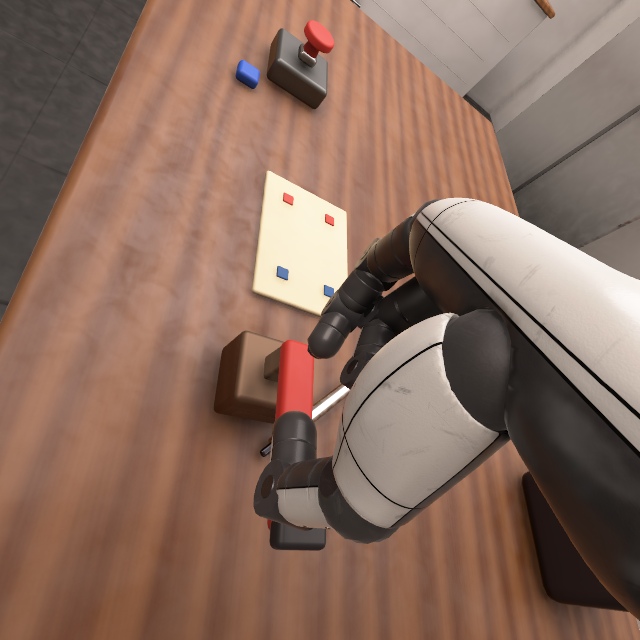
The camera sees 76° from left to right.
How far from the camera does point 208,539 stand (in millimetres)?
341

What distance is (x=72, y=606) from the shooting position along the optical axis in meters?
0.276

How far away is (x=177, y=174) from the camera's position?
47.4cm

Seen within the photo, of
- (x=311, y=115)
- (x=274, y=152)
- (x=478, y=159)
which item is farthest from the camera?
(x=478, y=159)

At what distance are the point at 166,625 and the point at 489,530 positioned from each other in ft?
1.381

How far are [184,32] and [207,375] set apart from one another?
0.509 meters

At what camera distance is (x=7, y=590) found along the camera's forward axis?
0.262 metres

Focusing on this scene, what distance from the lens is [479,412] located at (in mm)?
98

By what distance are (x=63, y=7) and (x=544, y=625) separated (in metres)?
2.153

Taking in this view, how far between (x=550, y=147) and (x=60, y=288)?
7.347ft

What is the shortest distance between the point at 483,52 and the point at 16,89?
9.028 feet

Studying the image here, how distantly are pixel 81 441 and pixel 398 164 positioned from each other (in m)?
0.717

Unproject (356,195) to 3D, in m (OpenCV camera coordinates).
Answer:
(0.061, -0.207, 0.673)

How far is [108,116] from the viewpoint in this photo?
0.450 metres

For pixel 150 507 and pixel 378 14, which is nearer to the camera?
pixel 150 507

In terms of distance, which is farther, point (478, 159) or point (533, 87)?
point (533, 87)

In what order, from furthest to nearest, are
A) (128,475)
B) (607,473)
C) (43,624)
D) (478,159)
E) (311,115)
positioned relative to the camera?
(478,159), (311,115), (128,475), (43,624), (607,473)

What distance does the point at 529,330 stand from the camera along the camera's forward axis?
9.0 centimetres

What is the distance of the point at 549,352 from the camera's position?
0.274 feet

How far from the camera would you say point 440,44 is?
8.844 ft

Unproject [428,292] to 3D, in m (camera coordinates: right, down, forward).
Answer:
(0.039, -0.010, 0.145)

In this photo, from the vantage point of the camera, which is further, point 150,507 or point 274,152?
point 274,152

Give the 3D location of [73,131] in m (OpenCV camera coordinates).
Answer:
(-0.780, -0.596, 1.283)
